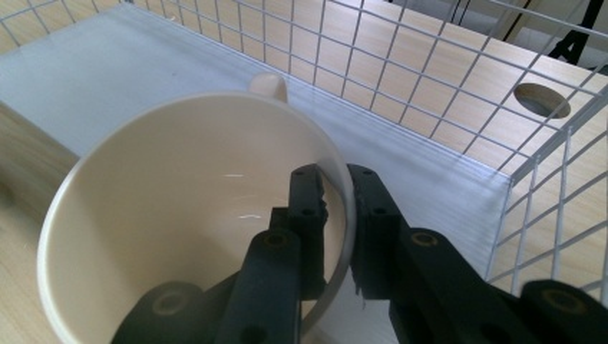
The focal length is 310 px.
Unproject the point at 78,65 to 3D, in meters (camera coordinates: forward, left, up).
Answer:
(0.258, 0.188, 0.089)

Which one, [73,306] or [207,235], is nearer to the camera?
[73,306]

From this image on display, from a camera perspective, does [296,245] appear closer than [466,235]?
Yes

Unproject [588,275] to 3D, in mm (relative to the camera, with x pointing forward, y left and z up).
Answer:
(189, -174, -64)

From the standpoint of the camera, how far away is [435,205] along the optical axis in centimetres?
19.6

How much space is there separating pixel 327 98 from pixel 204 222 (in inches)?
5.45

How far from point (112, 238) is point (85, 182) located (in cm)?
2.6

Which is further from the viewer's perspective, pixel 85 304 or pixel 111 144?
pixel 111 144

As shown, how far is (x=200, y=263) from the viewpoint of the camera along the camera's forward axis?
0.547 feet

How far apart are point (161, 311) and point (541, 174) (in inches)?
10.81

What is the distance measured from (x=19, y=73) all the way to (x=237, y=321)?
0.310 metres

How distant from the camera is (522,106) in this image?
0.287 meters

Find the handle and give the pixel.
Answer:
(268,86)

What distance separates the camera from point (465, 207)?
19.6cm

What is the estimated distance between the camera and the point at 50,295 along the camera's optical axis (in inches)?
3.05

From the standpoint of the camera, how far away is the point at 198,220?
0.171 m

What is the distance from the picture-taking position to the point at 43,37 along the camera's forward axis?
279 millimetres

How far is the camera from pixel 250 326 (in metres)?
0.049
